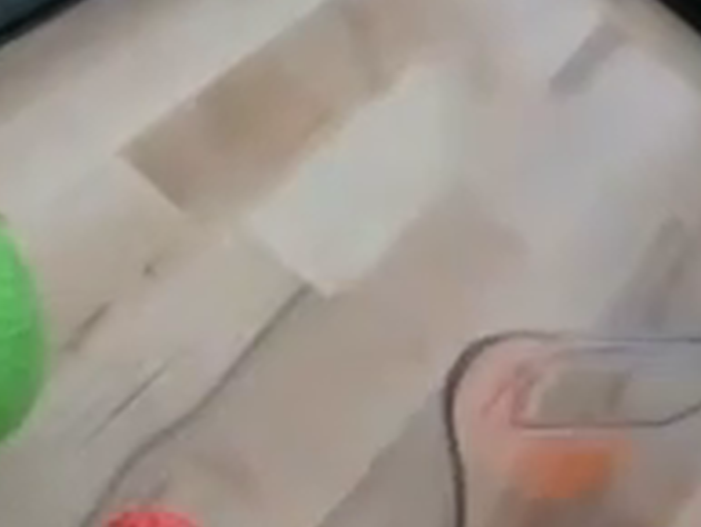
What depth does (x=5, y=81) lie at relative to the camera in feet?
1.25

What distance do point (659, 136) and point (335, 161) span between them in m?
0.19

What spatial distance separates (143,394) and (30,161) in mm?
87

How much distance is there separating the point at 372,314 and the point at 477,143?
118 millimetres

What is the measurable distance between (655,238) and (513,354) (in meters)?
0.12

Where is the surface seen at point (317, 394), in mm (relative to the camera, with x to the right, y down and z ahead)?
(-11, 41, 371)

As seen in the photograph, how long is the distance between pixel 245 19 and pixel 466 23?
0.12m

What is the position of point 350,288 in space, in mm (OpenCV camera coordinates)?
(-2, 9, 408)

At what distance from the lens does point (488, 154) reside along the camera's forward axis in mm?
496

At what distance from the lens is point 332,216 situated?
16.74 inches

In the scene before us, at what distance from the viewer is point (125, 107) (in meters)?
0.40

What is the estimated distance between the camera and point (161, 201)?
15.19 inches

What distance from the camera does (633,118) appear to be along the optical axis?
56.9 cm

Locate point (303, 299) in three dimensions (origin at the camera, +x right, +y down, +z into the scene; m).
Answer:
(-0.017, 0.012, 0.394)

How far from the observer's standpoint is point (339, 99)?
0.47 metres

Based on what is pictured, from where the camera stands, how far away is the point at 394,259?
1.405 feet

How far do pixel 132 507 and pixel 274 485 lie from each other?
4.8 centimetres

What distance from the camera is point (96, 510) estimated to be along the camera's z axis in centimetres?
30.4
